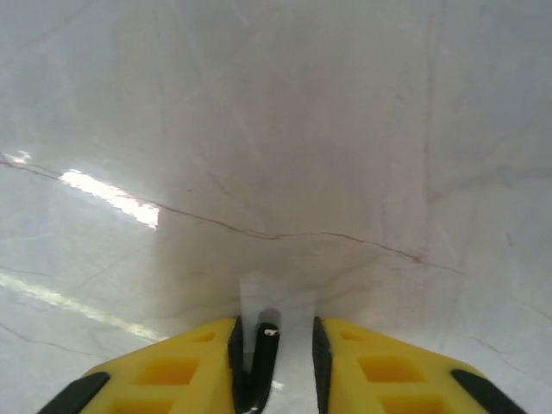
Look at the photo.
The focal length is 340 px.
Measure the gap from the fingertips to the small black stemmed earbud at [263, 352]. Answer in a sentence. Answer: Measured from the fingertips, the small black stemmed earbud at [263, 352] is 0.2 inches away.
